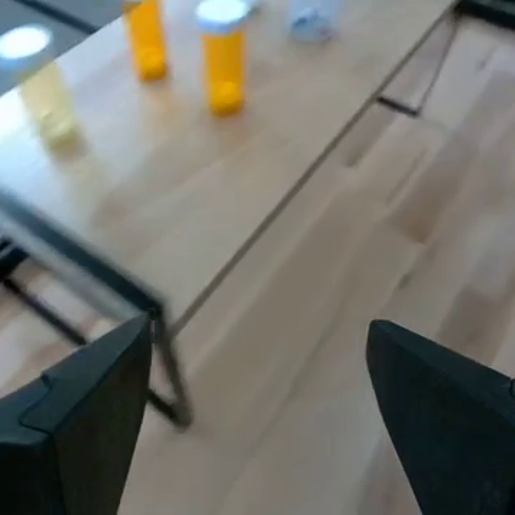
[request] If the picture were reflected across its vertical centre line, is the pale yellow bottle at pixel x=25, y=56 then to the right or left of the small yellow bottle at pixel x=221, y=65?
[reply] right
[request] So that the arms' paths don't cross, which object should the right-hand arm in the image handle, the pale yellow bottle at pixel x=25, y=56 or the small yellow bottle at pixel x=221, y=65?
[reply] the small yellow bottle
